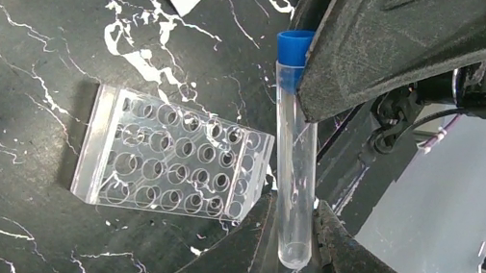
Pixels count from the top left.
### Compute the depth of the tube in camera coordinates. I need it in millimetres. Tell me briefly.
That's 130 mm.

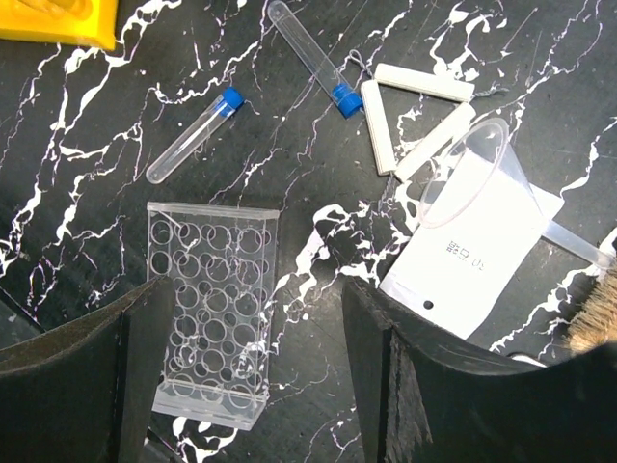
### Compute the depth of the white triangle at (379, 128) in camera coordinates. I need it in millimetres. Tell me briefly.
That's 238 mm.

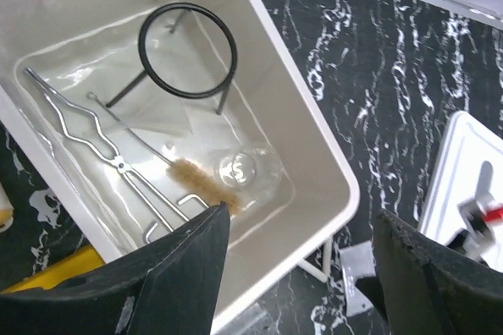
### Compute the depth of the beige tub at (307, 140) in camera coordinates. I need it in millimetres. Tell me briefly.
That's 369 mm.

